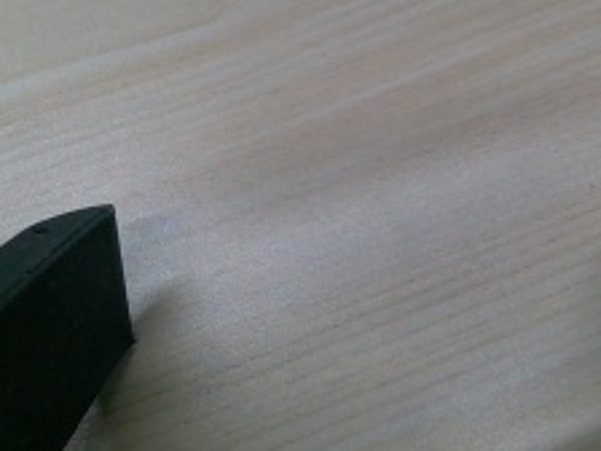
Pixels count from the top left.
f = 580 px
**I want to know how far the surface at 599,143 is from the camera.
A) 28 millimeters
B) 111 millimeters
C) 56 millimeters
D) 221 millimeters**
B) 111 millimeters

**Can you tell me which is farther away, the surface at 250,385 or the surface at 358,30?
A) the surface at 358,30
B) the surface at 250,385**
A) the surface at 358,30

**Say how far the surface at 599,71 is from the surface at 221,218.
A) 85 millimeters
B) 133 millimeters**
A) 85 millimeters

